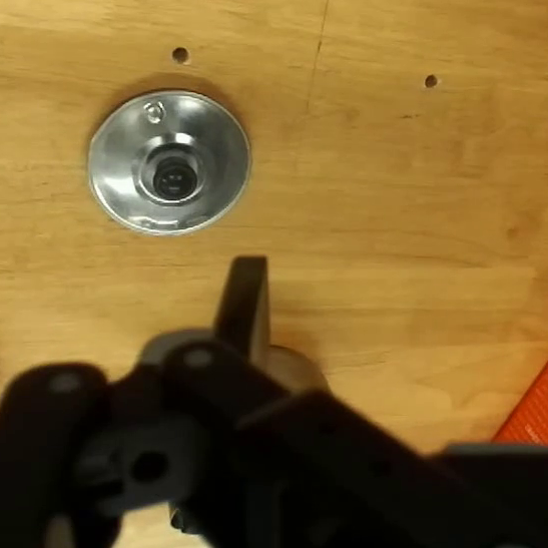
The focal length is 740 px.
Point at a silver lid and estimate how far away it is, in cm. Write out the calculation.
Pixel: (168, 160)
Endpoints: (87, 162), (249, 162)
Apparent size = 249 - 87 = 162 px
Actual size ~ 9.3 cm
Distance from the camera = focal length * actual size / apparent size = 740 * 9.3 / 162 = 42.5 cm
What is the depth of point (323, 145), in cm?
47.2
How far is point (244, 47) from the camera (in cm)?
42.4
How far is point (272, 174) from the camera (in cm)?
47.1
